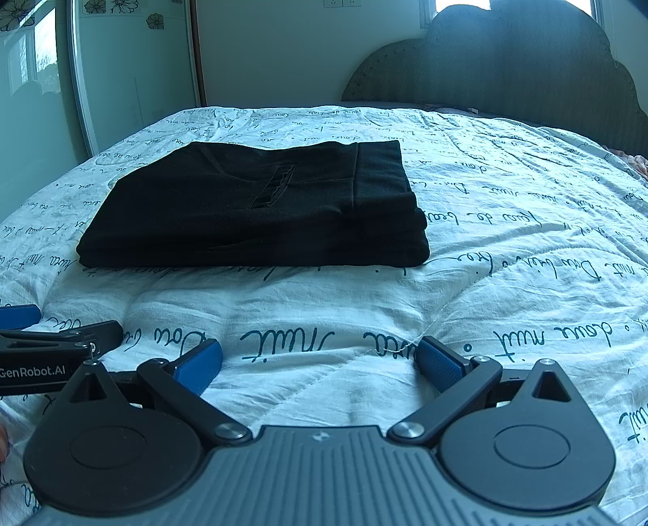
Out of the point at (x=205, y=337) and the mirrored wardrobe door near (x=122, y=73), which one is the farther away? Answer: mirrored wardrobe door near (x=122, y=73)
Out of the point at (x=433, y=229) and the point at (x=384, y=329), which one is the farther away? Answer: point at (x=433, y=229)
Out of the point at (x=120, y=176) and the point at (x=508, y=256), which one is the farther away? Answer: point at (x=120, y=176)
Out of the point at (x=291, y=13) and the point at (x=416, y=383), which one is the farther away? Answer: point at (x=291, y=13)
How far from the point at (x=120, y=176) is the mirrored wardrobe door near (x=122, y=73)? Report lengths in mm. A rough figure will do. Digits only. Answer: 834
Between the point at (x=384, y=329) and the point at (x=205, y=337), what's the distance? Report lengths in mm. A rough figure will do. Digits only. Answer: 98
